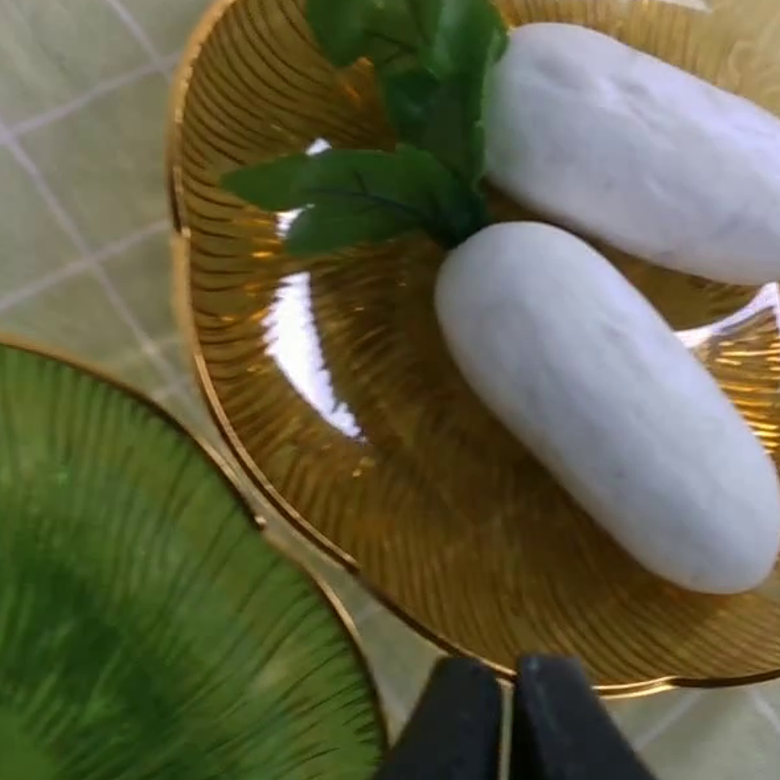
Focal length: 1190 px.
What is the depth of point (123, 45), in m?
0.34
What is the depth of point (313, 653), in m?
0.29
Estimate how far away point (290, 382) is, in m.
0.33
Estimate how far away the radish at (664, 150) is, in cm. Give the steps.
True size ≈ 5.3 cm
Opposite edges: (620, 249), (698, 78)
Size in pixels = √((698 − 620)² + (249 − 78)²) = 188 px
Distance from the camera = focal length × true size / size in pixels = 1190 × 5.3 / 188 = 33.5 cm
